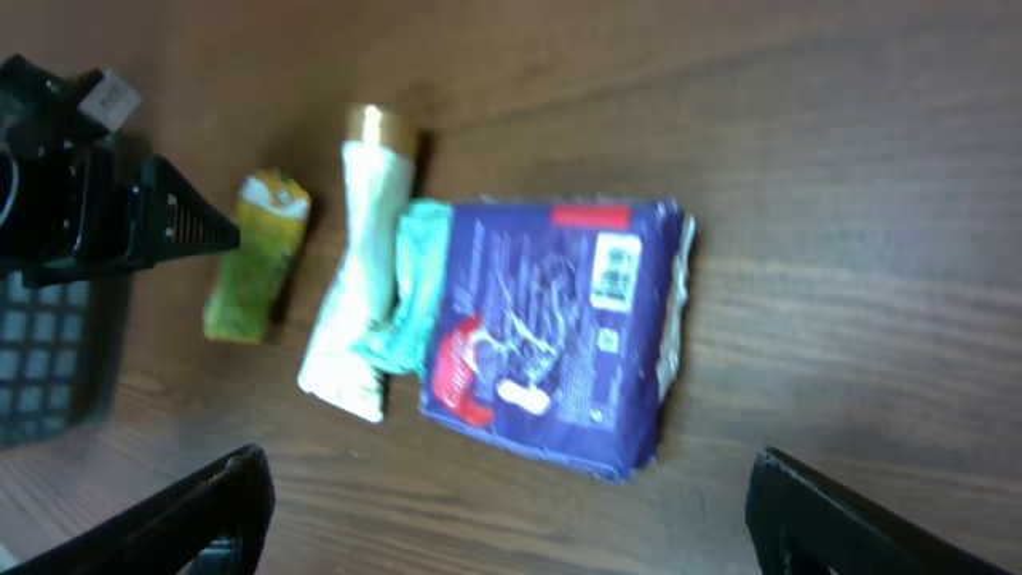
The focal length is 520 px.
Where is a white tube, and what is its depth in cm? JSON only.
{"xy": [339, 377], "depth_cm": 37.0}
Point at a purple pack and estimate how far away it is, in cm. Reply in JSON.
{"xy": [554, 350], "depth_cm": 24.5}
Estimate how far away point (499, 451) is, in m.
0.321
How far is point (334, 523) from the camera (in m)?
0.383
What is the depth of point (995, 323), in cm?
21.3
